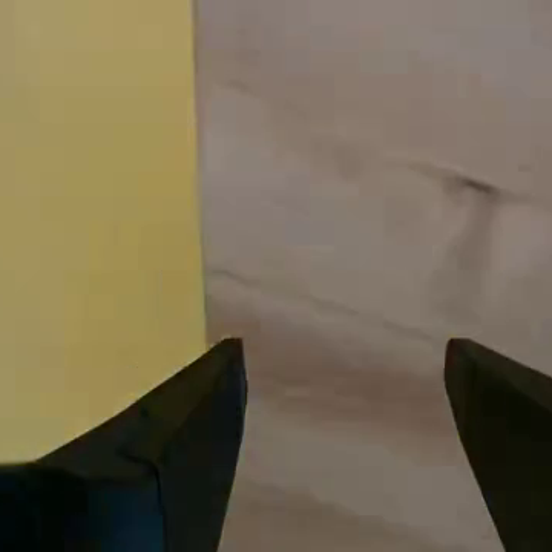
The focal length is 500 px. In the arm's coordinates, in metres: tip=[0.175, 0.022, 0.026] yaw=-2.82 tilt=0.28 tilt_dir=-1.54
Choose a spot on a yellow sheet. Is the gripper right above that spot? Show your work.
Yellow sheet: pixel (11, 299)
Where the gripper would land: (331, 326)
Offset right in the picture ≈ -0.092 m
Offset up in the picture ≈ 0.009 m
Picture right, in the arm's axes = (cos(yaw), sin(yaw)) = (cos(-2.82), sin(-2.82)) = (-0.949, -0.316)
Picture up, in the arm's axes = (-sin(yaw), cos(yaw)) = (0.316, -0.949)
Move = offset right × picture right + offset up × picture up = -0.092 × (-0.949, -0.316) + 0.009 × (0.316, -0.949) = (0.090, 0.021) m
Target = tip + move = (0.175, 0.022) + (0.090, 0.021) = (0.265, 0.043) m
Length of the move = √(0.090² + 0.021²) = 0.092 m
Lined up (within 0.02 m)? 0.092 ≥ 0.02, so no
